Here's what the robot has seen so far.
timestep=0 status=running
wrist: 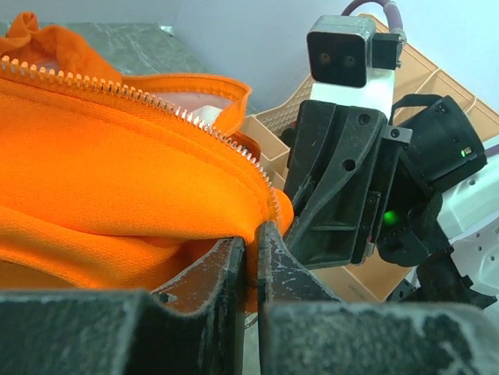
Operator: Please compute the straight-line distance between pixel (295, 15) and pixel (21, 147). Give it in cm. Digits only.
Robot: 73.1
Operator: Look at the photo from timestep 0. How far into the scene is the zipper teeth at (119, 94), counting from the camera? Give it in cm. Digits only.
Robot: 12.4
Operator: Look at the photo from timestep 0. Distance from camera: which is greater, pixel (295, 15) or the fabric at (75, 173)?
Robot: pixel (295, 15)
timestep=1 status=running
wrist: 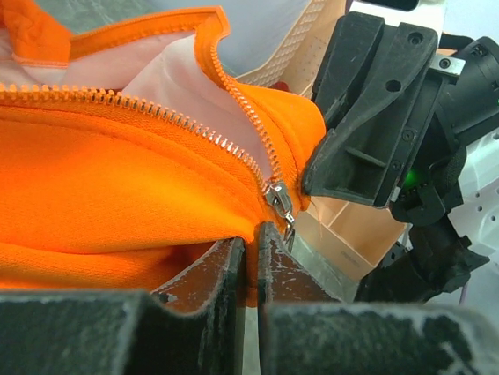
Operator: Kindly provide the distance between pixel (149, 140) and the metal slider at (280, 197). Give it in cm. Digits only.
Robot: 5.1
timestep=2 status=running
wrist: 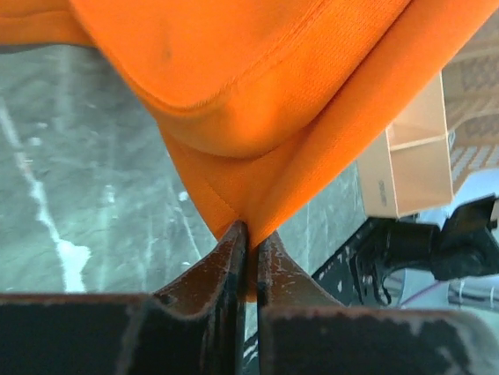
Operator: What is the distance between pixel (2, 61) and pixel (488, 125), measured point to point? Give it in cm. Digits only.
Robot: 67.1
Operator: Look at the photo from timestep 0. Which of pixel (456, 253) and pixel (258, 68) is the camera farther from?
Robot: pixel (258, 68)
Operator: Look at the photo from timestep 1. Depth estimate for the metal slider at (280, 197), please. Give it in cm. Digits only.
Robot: 14.3
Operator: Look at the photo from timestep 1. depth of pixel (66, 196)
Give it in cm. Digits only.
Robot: 11.5
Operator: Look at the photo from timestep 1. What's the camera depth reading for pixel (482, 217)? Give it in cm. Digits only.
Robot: 40.4
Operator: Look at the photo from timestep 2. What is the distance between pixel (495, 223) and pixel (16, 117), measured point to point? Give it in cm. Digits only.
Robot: 43.1
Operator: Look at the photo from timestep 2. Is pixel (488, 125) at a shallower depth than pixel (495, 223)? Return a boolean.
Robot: False
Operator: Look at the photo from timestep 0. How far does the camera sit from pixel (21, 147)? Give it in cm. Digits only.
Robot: 12.2
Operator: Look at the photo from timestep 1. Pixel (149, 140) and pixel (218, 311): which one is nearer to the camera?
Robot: pixel (218, 311)
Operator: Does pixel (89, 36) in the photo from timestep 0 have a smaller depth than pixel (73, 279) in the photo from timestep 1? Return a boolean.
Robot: False
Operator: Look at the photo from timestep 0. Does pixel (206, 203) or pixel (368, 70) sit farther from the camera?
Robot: pixel (368, 70)
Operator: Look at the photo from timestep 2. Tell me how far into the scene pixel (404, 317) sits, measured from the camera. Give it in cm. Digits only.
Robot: 3.3
